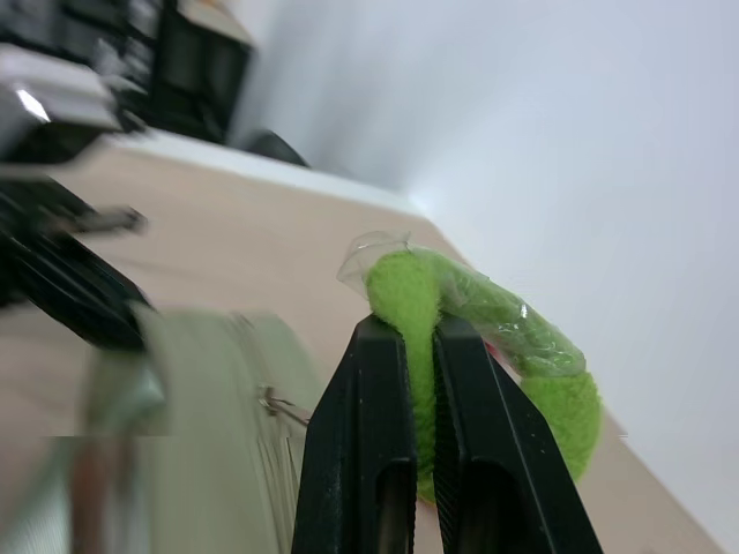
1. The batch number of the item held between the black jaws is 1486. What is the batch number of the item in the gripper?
Its batch number is 1486.
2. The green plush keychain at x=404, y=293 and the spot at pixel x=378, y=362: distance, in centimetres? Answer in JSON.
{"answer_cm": 1.8}
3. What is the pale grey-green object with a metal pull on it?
It looks like a zippered pouch or bag.
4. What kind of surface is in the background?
A plain beige tabletop
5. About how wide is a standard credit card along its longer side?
About 8.6 centimetres
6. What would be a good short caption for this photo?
Robot gripper holding a fuzzy bright green item
